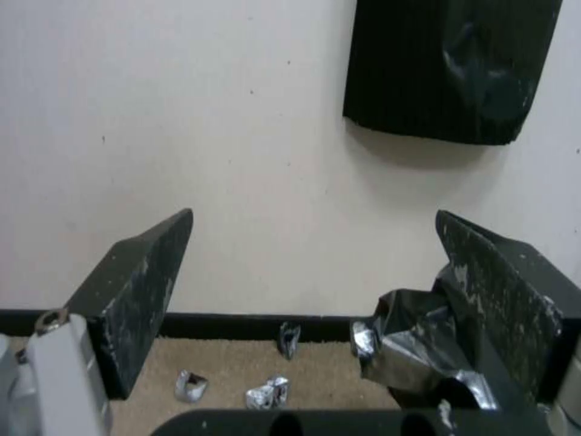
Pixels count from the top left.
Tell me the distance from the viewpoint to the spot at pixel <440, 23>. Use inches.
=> 16.7 inches
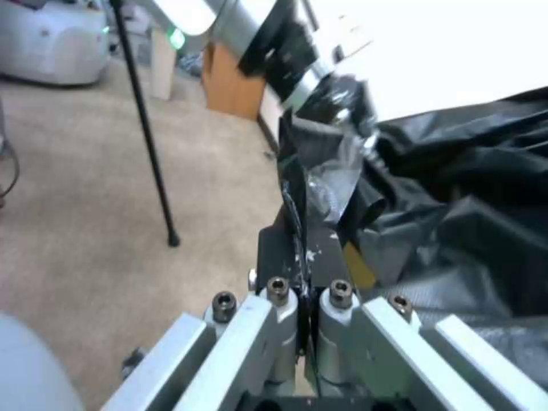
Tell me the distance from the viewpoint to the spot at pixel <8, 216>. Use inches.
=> 26.8 inches
